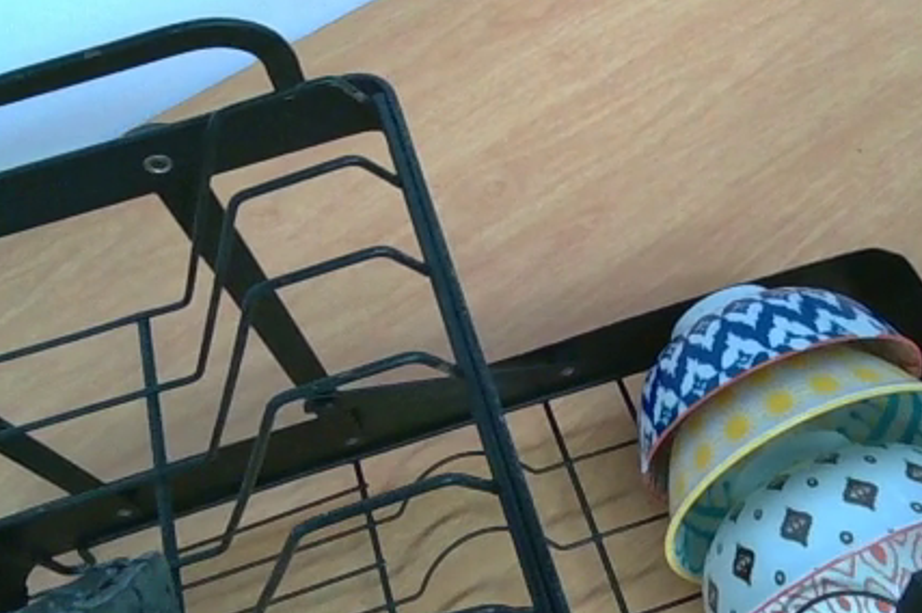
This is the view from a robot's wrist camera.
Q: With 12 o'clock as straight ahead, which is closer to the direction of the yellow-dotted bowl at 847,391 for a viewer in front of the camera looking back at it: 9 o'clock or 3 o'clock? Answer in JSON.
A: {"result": "9 o'clock"}
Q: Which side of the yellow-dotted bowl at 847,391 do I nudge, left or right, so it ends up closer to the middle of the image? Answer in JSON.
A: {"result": "right"}
